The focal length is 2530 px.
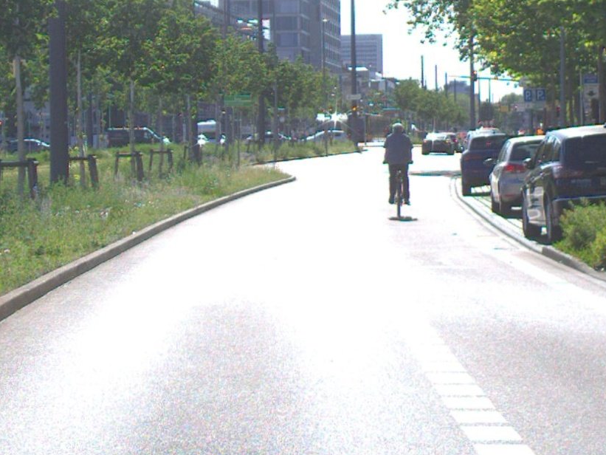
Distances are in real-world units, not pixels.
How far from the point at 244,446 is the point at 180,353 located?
4777mm

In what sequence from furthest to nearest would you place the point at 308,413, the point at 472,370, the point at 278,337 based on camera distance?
the point at 278,337 > the point at 472,370 > the point at 308,413

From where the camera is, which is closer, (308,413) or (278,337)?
(308,413)

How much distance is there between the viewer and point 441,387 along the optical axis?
14588 mm

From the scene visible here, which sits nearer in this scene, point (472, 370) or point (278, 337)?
point (472, 370)

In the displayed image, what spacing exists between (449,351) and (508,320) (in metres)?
3.18

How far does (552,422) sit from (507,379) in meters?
2.20

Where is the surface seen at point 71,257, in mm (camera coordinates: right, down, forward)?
(-2508, 322, 27321)

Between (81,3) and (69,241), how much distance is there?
55.7ft

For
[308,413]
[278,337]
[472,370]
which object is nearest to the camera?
[308,413]

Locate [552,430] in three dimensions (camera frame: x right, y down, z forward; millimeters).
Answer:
(1230, 997, 12550)

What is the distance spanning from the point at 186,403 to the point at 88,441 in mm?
1693

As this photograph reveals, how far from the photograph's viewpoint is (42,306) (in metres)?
20.9

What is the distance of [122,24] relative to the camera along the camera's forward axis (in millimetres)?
50994

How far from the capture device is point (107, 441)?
11931mm

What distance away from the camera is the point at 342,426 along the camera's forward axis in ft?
41.5

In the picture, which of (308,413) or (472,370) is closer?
(308,413)

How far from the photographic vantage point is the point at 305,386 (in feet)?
47.7

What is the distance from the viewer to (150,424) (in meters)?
12.6

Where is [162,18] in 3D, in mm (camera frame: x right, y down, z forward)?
(-3432, -5025, 61259)

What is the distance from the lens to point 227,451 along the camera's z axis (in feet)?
38.3

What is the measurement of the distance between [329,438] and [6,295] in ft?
29.0

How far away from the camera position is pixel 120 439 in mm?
11983
